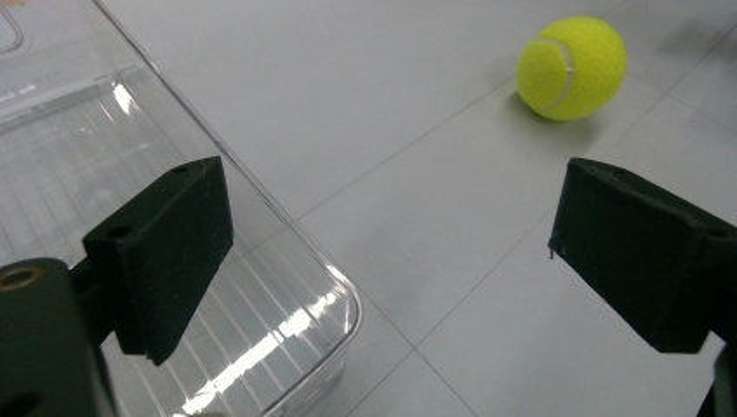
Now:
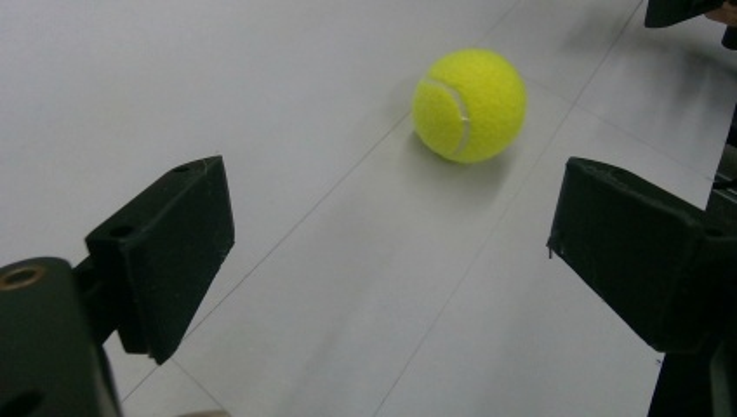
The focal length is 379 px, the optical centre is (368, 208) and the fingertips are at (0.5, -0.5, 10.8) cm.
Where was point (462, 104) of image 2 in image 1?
[569, 57]
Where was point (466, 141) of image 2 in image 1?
[568, 91]
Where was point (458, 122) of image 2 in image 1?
[563, 72]
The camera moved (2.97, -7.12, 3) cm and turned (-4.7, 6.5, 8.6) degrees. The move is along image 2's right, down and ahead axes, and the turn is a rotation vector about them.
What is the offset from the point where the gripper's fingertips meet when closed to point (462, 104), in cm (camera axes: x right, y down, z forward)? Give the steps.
Same point in image 1: (569, 57)
Lens distortion: small
With the camera's turn undone = (569, 57) rotated by (4.7, -6.5, -8.6) degrees = (497, 3)
Shift in y = 3 − 104 = -101 px
Pixels from centre = 3 − 208 = -205 px
Depth = (focal length × move down − pixels from centre × move ahead) / shift = (379 × (-7.12) − (-205) × 3) / (-101) = (-2698.48 − (-615)) / (-101) = -2083.48 / (-101) = 20.6 cm
Right of the camera = (x − centre x) × depth / focal length = (462 − 368) × 20.6 / 379 = 5.1 cm
Down from the camera = (y − centre y) × depth / focal length = (104 − 208) × 20.6 / 379 = -5.7 cm
Offset = (right, down, depth) − fingertips = (5.1, -5.7, 20.6) − (0.5, -0.5, 10.8) = (4.6, -5.2, 9.8) cm
If I closed now, would that point be between the fingertips? no
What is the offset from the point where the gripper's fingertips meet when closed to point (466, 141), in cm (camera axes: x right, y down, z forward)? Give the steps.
Same point in image 1: (568, 91)
Lens distortion: small
With the camera's turn undone = (568, 91) rotated by (4.7, -6.5, -8.6) degrees = (500, 37)
Shift in y = 37 − 141 = -104 px
Pixels from centre = 37 − 208 = -171 px
Depth = (focal length × move down − pixels from centre × move ahead) / shift = (379 × (-7.12) − (-171) × 3) / (-104) = (-2698.48 − (-513)) / (-104) = -2185.48 / (-104) = 21.0 cm
Right of the camera = (x − centre x) × depth / focal length = (466 − 368) × 21.0 / 379 = 5.4 cm
Down from the camera = (y − centre y) × depth / focal length = (141 − 208) × 21.0 / 379 = -3.7 cm
Offset = (right, down, depth) − fingertips = (5.4, -3.7, 21.0) − (0.5, -0.5, 10.8) = (4.9, -3.2, 10.2) cm
If I closed now, would that point be between the fingertips? no
